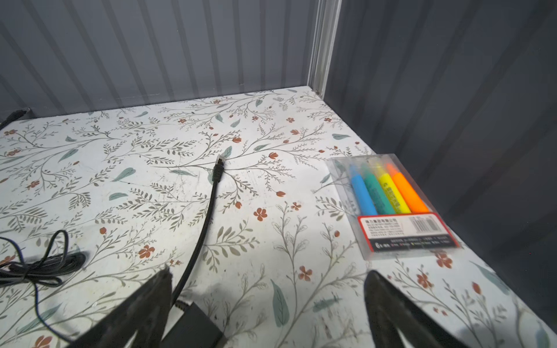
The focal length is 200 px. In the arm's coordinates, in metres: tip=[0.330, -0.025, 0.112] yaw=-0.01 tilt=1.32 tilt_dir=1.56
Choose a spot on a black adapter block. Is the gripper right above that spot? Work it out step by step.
Black adapter block: at (193, 328)
Going straight down, the gripper lands at: (265, 334)
Error right in the picture: about -0.053 m
Error up in the picture: about -0.002 m
Picture right, in the arm's axes = (cos(yaw), sin(yaw)) = (cos(-0.01), sin(-0.01)) = (1.000, -0.010)
Picture up, in the arm's axes = (-sin(yaw), cos(yaw)) = (0.010, 1.000)
Move = error right * picture right + error up * picture up = -0.053 * (1.000, -0.010) + (-0.002) * (0.010, 1.000) = (-0.053, -0.001) m
Target = tip + move = (0.330, -0.025) + (-0.053, -0.001) = (0.277, -0.026) m
Distance to move = sqrt((-0.053)^2 + (-0.001)^2) = 0.053 m
Lined up (within 0.02 m)? 0.053 >= 0.02, so no
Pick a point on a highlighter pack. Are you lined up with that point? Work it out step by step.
Highlighter pack: at (392, 193)
Going straight down, the gripper lands at: (265, 334)
Error right in the picture: about 0.155 m
Error up in the picture: about 0.124 m
Picture right, in the arm's axes = (cos(yaw), sin(yaw)) = (cos(-0.01), sin(-0.01)) = (1.000, -0.010)
Picture up, in the arm's axes = (-sin(yaw), cos(yaw)) = (0.010, 1.000)
Move = error right * picture right + error up * picture up = 0.155 * (1.000, -0.010) + 0.124 * (0.010, 1.000) = (0.156, 0.122) m
Target = tip + move = (0.330, -0.025) + (0.156, 0.122) = (0.486, 0.097) m
Distance to move = sqrt(0.156^2 + 0.122^2) = 0.198 m
Lined up (within 0.02 m)? 0.198 >= 0.02, so no
